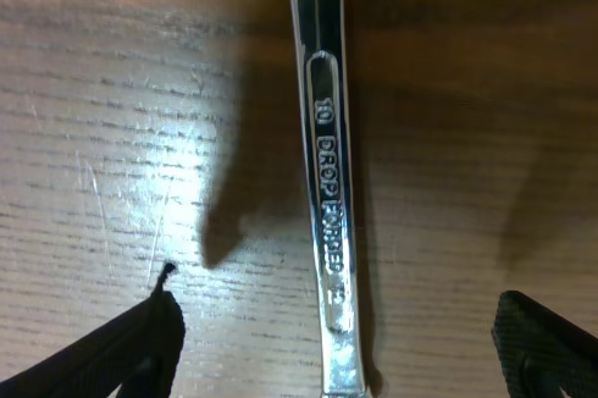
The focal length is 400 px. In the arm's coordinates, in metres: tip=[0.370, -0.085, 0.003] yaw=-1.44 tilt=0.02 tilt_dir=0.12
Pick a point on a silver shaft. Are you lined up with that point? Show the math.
Silver shaft: at (321, 125)
Spot straight below the gripper: (335, 297)
Error right in the picture ≈ -0.003 m
Error up in the picture ≈ 0.046 m
Picture right, in the arm's axes = (cos(yaw), sin(yaw)) = (cos(-1.44), sin(-1.44)) = (0.130, -0.991)
Picture up, in the arm's axes = (-sin(yaw), cos(yaw)) = (0.991, 0.130)
Move = error right × picture right + error up × picture up = -0.003 × (0.130, -0.991) + 0.046 × (0.991, 0.130) = (0.045, 0.009) m
Goal = tip + move = (0.370, -0.085) + (0.045, 0.009) = (0.415, -0.076) m
Distance to move = √(0.045² + 0.009²) = 0.046 m
Lined up (within 0.02 m)? 0.046 ≥ 0.02, so no
